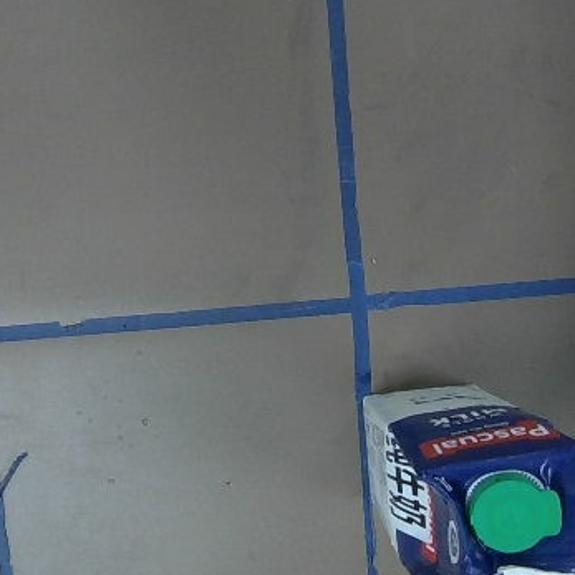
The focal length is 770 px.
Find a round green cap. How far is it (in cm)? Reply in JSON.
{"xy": [514, 512], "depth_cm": 30.8}
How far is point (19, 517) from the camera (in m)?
0.507
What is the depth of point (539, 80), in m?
0.477
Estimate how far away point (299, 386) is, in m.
0.499
